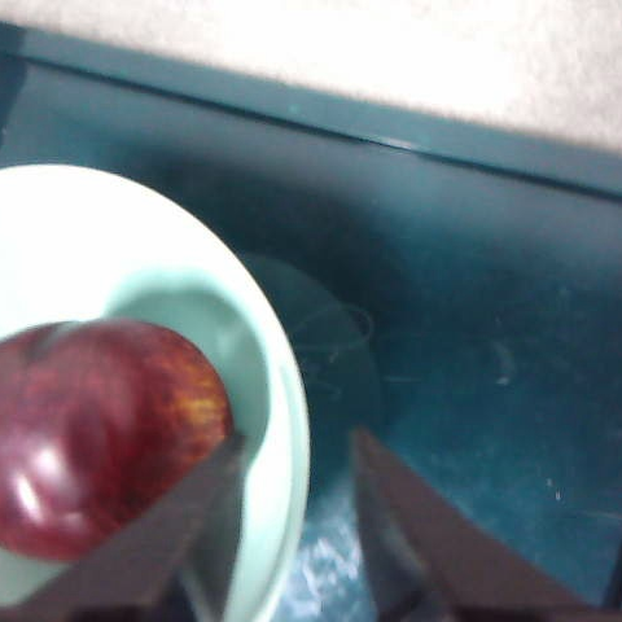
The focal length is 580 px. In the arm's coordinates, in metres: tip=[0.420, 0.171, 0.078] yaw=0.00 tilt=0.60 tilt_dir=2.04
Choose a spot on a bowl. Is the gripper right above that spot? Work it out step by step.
Bowl: at (20, 246)
Spot straight below the gripper: (301, 449)
Offset right in the image ≈ -0.066 m
Offset up in the image ≈ 0.045 m
Image right, in the arm's axes = (cos(yaw), sin(yaw)) = (cos(0.00), sin(0.00)) = (1.000, 0.000)
Image up, in the arm's axes = (-sin(yaw), cos(yaw)) = (0.000, 1.000)
Move = offset right · image right + offset up · image up = -0.066 · (1.000, 0.000) + 0.045 · (0.000, 1.000) = (-0.066, 0.045) m
Target = tip + move = (0.420, 0.171) + (-0.066, 0.045) = (0.354, 0.216) m
Length of the move = √((-0.066)² + 0.045²) = 0.080 m
Lined up (within 0.02 m)? 0.080 ≥ 0.02, so no
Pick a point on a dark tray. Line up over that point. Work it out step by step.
Dark tray: at (483, 292)
Spot straight below the gripper: (301, 449)
Offset right in the image ≈ 0.039 m
Offset up in the image ≈ 0.039 m
Image right, in the arm's axes = (cos(yaw), sin(yaw)) = (cos(0.00), sin(0.00)) = (1.000, 0.000)
Image up, in the arm's axes = (-sin(yaw), cos(yaw)) = (0.000, 1.000)
Move = offset right · image right + offset up · image up = 0.039 · (1.000, 0.000) + 0.039 · (0.000, 1.000) = (0.039, 0.039) m
Target = tip + move = (0.420, 0.171) + (0.039, 0.039) = (0.459, 0.210) m
Length of the move = √(0.039² + 0.039²) = 0.055 m
Lined up to begin with (within 0.02 m)? 0.055 ≥ 0.02, so no
